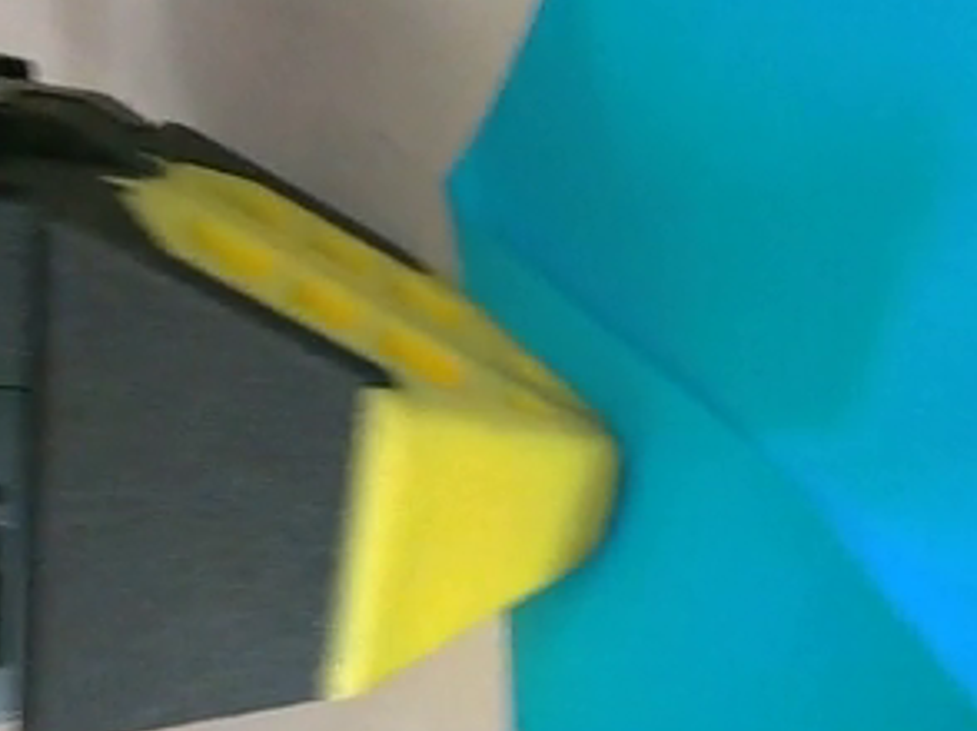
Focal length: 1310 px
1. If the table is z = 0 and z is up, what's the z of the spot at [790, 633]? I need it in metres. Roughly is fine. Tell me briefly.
The spot at [790, 633] is 0.00 metres above the table.
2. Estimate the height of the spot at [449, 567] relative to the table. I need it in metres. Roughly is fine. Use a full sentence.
Relative to the table, the height of the spot at [449, 567] is 0.03 metres.
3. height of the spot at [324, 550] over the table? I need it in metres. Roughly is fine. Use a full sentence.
Measured up from the table, the spot at [324, 550] is at 0.04 metres.
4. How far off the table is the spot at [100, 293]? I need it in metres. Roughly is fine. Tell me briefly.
The spot at [100, 293] is 0.06 metres above the table.
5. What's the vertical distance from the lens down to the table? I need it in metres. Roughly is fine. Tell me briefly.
The camera is 0.13 metres above the table.
